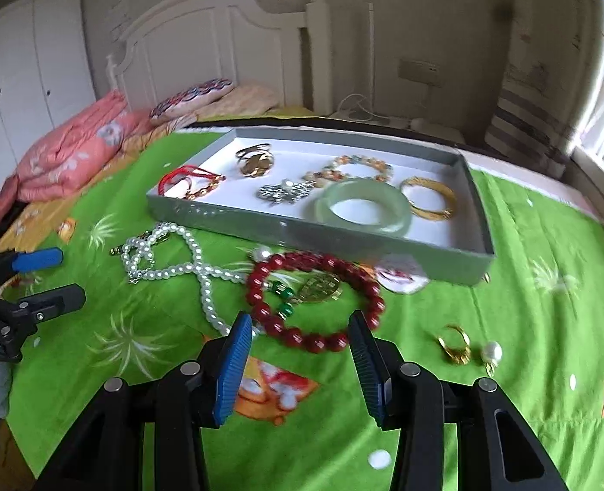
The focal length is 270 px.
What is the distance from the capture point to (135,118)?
3.185ft

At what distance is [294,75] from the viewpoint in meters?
0.92

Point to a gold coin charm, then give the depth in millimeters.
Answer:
(320,287), 163 millimeters

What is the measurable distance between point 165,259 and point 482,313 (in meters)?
0.24

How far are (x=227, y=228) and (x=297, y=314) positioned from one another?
0.299 feet

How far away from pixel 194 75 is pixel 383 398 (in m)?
1.45

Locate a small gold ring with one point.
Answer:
(456, 344)

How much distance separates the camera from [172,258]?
0.641 ft

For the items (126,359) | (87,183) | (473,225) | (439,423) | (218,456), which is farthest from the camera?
(87,183)

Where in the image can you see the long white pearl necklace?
(177, 266)

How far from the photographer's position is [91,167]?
0.77m

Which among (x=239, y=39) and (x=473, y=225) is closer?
(x=473, y=225)

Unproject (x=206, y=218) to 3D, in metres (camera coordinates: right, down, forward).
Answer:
(-0.077, -0.022, 0.204)

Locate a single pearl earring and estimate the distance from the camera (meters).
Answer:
(492, 353), 0.113 meters

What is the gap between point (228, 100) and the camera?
0.87 metres

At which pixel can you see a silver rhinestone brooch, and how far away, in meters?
[285, 193], 0.234 meters

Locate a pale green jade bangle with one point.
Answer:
[363,206]

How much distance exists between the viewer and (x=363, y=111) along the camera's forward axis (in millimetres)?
902

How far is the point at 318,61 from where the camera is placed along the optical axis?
83.9 cm

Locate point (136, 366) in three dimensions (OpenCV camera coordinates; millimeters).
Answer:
(-102, 74, 129)

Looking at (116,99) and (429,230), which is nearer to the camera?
(429,230)

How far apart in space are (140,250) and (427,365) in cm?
21.7

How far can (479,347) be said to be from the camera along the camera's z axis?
12.6cm
